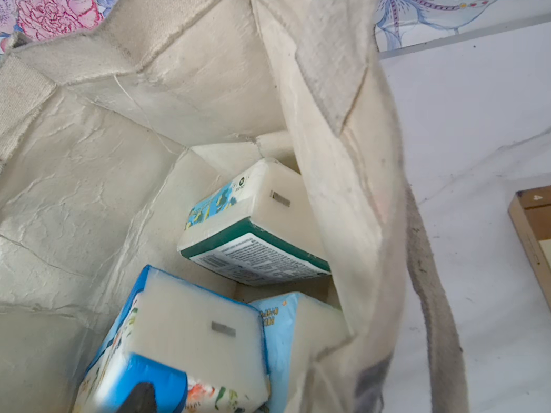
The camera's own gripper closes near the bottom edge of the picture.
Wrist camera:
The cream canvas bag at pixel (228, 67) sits 6.1 in from the gripper's fingertips.
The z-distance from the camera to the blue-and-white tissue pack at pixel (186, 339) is 8.0 in.
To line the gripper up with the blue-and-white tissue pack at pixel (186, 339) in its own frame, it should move 1.1 in left and 2.7 in down.
